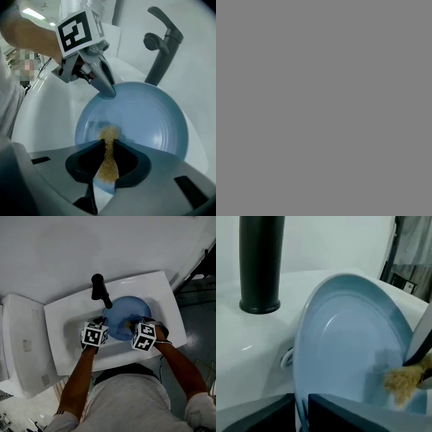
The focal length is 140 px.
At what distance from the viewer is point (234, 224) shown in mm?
144

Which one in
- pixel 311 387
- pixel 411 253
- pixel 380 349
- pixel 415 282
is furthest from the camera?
pixel 415 282

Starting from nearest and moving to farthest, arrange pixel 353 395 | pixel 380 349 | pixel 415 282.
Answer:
pixel 353 395 → pixel 380 349 → pixel 415 282

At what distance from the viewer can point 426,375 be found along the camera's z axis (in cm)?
13.5

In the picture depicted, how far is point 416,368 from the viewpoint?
0.142 meters

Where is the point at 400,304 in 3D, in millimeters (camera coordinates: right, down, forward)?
(157, -41, 277)

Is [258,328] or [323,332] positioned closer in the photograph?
[258,328]

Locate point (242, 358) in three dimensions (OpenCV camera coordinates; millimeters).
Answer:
(-62, 27, 93)

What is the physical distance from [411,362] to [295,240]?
265 mm

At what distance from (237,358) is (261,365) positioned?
2.0 cm

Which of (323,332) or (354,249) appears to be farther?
(354,249)

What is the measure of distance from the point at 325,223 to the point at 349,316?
0.228 m

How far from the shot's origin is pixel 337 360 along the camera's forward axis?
5.67 inches

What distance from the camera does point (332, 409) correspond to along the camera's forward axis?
0.076 meters

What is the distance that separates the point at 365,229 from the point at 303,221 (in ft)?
0.739

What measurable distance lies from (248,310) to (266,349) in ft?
0.155

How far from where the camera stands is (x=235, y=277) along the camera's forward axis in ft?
0.592

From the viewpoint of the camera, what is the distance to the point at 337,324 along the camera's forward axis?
0.153 metres

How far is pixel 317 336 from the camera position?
137 millimetres

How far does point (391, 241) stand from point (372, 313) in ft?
1.621

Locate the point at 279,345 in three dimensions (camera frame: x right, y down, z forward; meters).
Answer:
(-0.039, 0.019, 0.117)

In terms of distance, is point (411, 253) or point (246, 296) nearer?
point (246, 296)

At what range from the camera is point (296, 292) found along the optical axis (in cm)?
19.2
